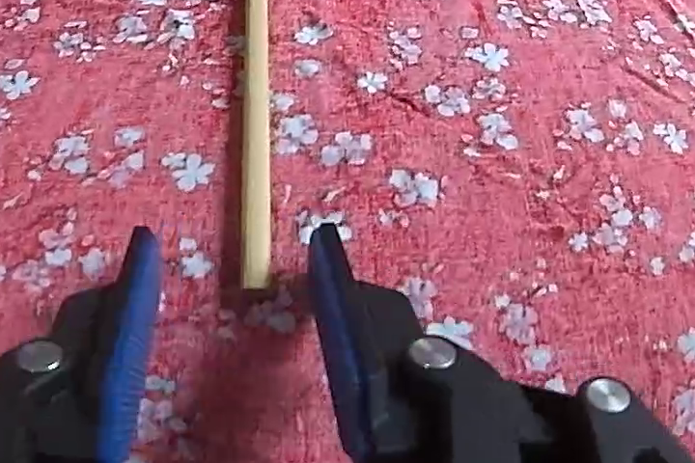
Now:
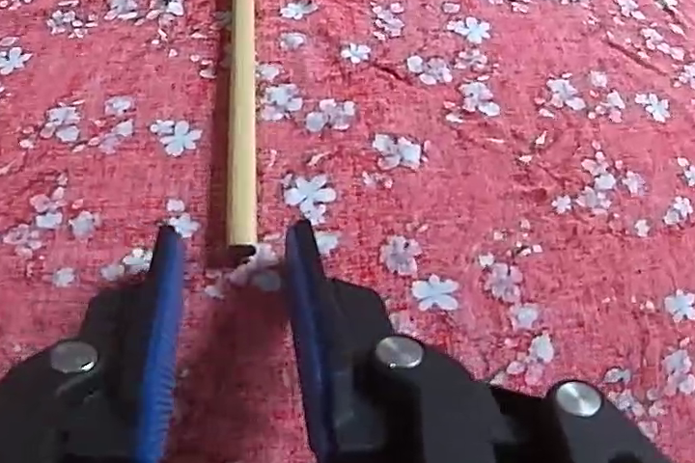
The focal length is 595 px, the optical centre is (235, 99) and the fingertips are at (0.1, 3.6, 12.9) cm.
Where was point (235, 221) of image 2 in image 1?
[249, 261]
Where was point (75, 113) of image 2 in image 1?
[84, 143]
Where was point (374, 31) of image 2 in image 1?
[390, 58]
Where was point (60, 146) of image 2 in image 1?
[69, 178]
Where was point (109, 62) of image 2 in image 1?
[118, 89]
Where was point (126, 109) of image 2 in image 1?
[137, 140]
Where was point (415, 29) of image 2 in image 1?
[433, 56]
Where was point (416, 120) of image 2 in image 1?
[433, 153]
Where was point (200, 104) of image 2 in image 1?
[212, 136]
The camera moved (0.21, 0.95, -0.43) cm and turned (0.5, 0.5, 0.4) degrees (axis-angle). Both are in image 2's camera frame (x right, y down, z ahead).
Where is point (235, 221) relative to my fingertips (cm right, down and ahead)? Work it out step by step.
Match in image 1: (249, 261)
Lens distortion: small
With the camera's turn undone = (249, 261) rotated by (-0.5, -0.5, -0.4) degrees = (245, 266)
Parallax in y = 266 - 221 = 45 px
Pixels from centre = 266 - 99 = 167 px
Depth = (focal length × move down - pixels from centre × move ahead) / parallax = (595 × 0.95 - 167 × (-0.43)) / 45 = (565.25 - (-71.81)) / 45 = 637.06 / 45 = 14.2 cm
Right of the camera = (x - centre x) × depth / focal length = (235 - 235) × 14.2 / 595 = 0.0 cm
Down from the camera = (y - centre y) × depth / focal length = (221 - 99) × 14.2 / 595 = 2.9 cm
Offset = (right, down, depth) - fingertips = (0.0, 2.9, 14.2) - (0.1, 3.6, 12.9) = (-0.1, -0.7, 1.3) cm
Between the fingers? maybe
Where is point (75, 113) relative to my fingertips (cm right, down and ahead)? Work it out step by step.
Match in image 1: (84, 143)
Lens distortion: small
With the camera's turn undone = (84, 143) rotated by (-0.5, -0.5, -0.4) degrees = (79, 149)
Parallax in y = 149 - 113 = 36 px
Pixels from centre = 149 - 99 = 50 px
Depth = (focal length × move down - pixels from centre × move ahead) / parallax = (595 × 0.95 - 50 × (-0.43)) / 36 = (565.25 - (-21.5)) / 36 = 586.75 / 36 = 16.3 cm
Right of the camera = (x - centre x) × depth / focal length = (75 - 235) × 16.3 / 595 = -4.4 cm
Down from the camera = (y - centre y) × depth / focal length = (113 - 99) × 16.3 / 595 = 0.4 cm
Offset = (right, down, depth) - fingertips = (-4.4, 0.4, 16.3) - (0.1, 3.6, 12.9) = (-4.5, -3.2, 3.4) cm
Between the fingers? no
